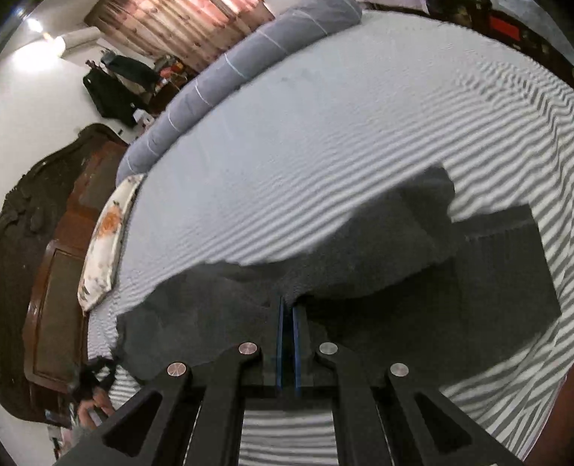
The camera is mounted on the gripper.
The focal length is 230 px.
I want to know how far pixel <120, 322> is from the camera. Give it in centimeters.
~44.3 cm.
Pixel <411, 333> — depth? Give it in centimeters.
~17.1 cm.
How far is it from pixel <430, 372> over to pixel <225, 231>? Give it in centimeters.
~36.2 cm.
